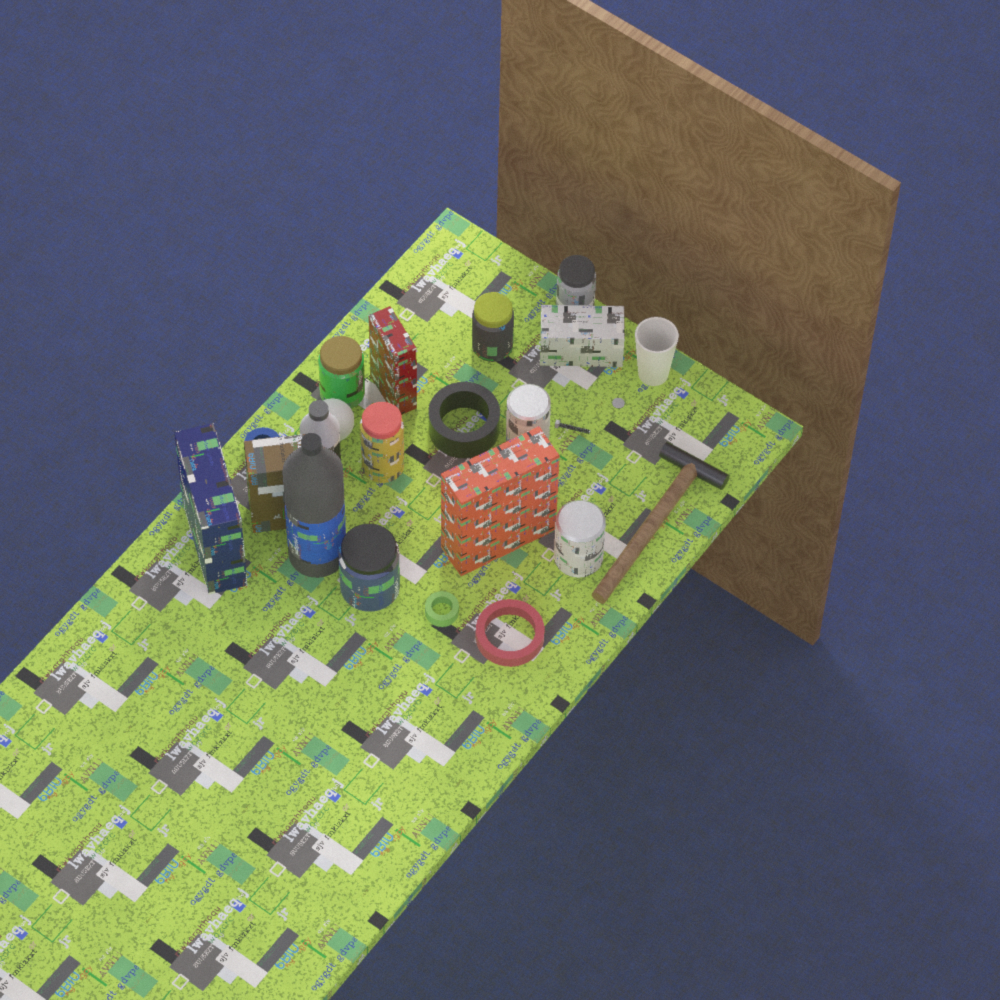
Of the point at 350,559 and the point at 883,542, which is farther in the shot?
the point at 883,542

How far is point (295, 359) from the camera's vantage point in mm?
6732

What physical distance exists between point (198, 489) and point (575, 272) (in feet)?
2.36

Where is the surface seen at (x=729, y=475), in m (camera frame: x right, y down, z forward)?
(0.350, -0.037, 5.535)

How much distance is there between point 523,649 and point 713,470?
427 millimetres

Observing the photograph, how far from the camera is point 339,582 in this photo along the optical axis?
5.45 metres

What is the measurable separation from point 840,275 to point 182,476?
104.4cm

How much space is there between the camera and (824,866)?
6201mm

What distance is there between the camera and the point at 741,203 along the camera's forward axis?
555.7 centimetres

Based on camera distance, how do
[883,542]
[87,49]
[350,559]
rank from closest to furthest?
[350,559], [883,542], [87,49]

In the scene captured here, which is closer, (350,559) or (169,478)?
(350,559)

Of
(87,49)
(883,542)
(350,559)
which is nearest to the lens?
(350,559)

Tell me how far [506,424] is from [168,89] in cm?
180.1

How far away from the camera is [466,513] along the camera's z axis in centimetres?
530.6

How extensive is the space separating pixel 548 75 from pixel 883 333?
135.3 cm

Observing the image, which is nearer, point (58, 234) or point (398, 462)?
point (398, 462)

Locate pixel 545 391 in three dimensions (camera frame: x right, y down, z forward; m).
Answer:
(0.069, -0.164, 5.489)

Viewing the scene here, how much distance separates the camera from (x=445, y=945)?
611.4 cm

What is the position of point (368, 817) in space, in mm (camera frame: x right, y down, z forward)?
(-190, 458, 5242)

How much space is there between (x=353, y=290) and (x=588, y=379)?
4.128 feet

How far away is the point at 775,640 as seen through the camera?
6432 millimetres

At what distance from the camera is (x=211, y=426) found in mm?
5359

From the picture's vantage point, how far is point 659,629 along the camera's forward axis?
6441 millimetres
